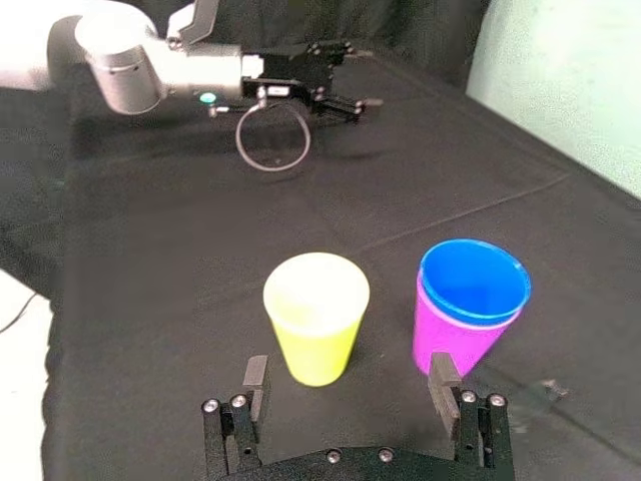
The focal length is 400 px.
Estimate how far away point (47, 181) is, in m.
0.901
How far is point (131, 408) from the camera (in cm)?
27.0
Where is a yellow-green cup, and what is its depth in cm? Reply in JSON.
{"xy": [316, 293], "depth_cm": 27.7}
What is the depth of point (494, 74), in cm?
93.7
